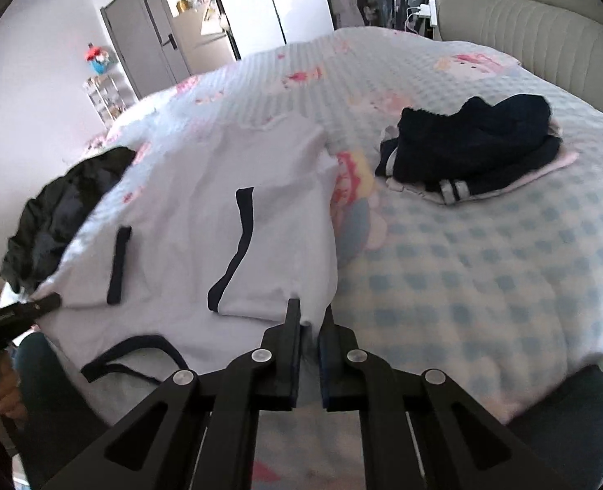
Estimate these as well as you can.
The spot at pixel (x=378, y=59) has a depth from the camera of 24.7 in.
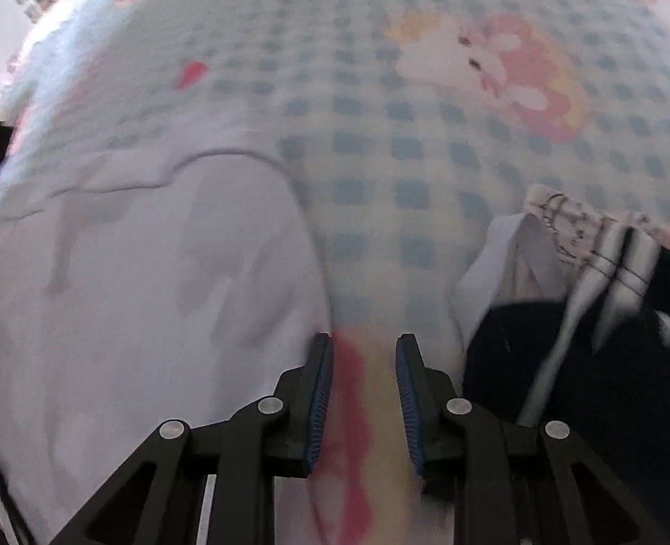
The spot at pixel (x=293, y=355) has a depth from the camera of 5.3 in.
